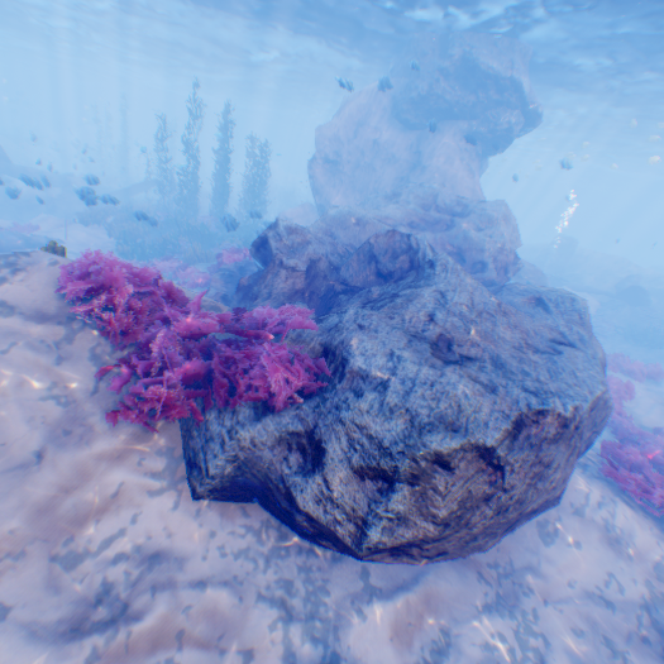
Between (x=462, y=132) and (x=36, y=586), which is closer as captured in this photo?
(x=36, y=586)

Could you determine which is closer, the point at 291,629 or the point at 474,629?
the point at 291,629

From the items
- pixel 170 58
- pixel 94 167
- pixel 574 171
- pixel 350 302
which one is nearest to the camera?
pixel 350 302

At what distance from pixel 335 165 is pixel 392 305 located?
57.3ft

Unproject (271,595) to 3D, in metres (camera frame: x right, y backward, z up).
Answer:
(-0.66, -4.67, -2.89)

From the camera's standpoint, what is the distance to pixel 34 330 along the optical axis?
17.0 feet

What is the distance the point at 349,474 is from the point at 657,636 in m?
5.32

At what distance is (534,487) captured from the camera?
17.1 ft

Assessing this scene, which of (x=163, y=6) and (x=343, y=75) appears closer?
(x=163, y=6)

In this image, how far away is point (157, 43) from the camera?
31.9 metres

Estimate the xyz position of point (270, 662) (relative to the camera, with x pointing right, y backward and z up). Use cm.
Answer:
(-59, -413, -319)

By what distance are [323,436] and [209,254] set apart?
1544 centimetres

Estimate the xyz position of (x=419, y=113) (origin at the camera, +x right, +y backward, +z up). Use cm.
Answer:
(450, -2009, 1129)

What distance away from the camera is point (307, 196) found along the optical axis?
167 feet

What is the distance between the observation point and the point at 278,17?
21.2m

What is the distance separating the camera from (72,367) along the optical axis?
5242mm

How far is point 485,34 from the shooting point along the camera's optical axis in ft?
60.4

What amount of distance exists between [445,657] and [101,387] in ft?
17.5

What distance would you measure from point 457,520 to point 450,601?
1.82 m

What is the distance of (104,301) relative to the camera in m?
5.41

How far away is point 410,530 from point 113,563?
120 inches

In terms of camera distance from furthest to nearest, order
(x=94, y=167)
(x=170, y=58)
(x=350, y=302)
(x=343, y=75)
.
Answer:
1. (x=94, y=167)
2. (x=170, y=58)
3. (x=343, y=75)
4. (x=350, y=302)

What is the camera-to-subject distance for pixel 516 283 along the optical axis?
1036 cm
